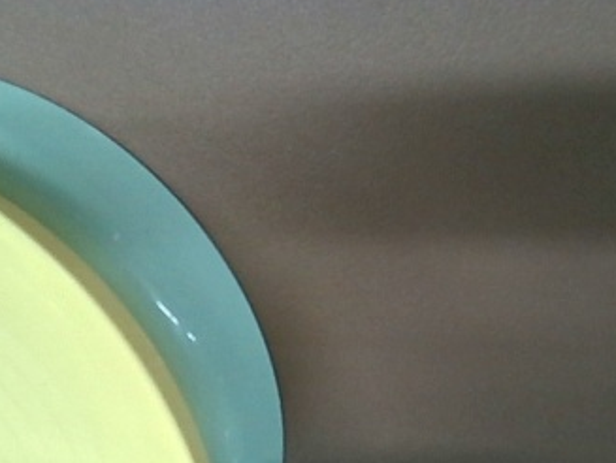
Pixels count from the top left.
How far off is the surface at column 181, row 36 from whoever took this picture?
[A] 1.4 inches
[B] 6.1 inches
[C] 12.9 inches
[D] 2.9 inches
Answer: [B]
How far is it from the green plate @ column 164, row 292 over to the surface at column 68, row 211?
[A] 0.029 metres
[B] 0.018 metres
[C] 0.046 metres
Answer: [A]
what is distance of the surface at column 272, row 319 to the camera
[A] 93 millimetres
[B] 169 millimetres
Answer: [B]
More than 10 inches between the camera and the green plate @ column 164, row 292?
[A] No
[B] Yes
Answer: [A]
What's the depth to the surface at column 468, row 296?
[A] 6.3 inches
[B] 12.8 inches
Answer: [A]
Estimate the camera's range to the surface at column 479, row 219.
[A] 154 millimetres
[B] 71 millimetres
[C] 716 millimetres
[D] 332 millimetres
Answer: [A]
